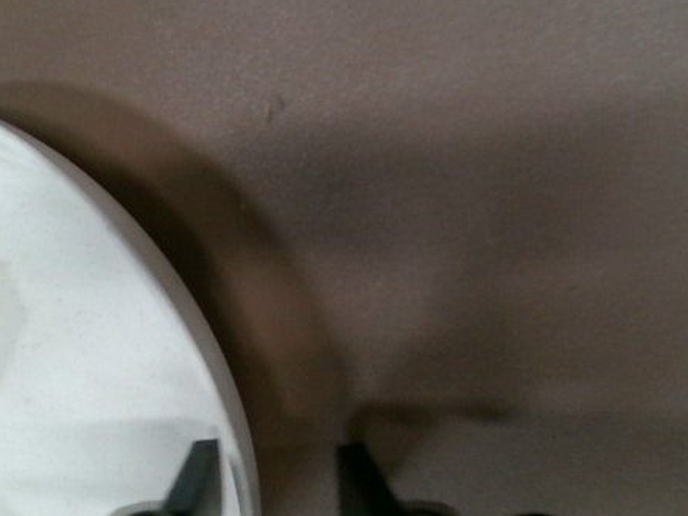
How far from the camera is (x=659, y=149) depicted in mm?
107

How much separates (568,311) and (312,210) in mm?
58

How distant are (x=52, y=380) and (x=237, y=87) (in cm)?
11.1

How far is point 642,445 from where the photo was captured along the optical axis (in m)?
0.124

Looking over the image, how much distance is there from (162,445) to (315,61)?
11.3 centimetres

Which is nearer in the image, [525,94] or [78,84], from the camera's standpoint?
[525,94]

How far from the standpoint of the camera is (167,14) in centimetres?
13.6

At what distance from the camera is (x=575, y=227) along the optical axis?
0.116m

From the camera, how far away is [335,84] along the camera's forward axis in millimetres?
126

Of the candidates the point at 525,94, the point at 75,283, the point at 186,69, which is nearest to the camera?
the point at 525,94

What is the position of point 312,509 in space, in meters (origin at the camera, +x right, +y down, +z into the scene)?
(-0.009, 0.069, 0.164)

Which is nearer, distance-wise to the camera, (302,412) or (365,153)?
(365,153)

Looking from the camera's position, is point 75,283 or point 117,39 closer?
point 117,39

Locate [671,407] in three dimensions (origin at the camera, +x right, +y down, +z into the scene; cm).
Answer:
(6.4, 2.9, 11.9)

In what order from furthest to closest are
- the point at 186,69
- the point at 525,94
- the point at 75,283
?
the point at 75,283
the point at 186,69
the point at 525,94

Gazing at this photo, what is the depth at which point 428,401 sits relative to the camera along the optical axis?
13.9cm

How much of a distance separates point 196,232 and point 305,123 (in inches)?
1.63

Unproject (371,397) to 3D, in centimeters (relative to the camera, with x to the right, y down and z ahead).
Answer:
(0.6, 3.3, 14.5)

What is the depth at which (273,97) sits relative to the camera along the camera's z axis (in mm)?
132

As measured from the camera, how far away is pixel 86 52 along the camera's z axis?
0.148 meters

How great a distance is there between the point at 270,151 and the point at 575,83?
6.5 cm

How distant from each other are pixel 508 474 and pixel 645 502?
0.091 ft

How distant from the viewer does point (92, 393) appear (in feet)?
0.573
